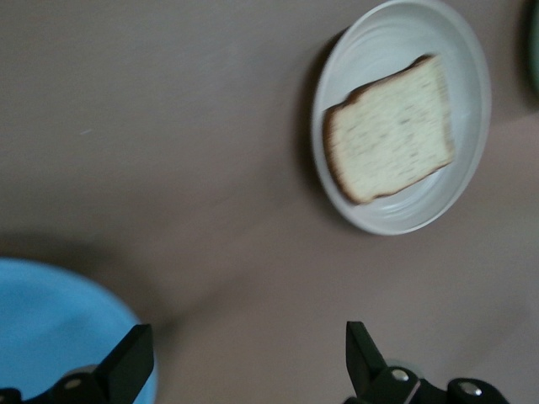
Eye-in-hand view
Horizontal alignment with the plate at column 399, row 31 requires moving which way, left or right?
Right.
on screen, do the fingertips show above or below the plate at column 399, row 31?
Below.
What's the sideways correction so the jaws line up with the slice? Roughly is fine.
Right: 11 centimeters.
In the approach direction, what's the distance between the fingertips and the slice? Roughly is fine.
13 centimeters.
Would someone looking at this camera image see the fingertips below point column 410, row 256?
Yes.
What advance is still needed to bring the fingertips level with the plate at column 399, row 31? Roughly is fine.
14 centimeters.
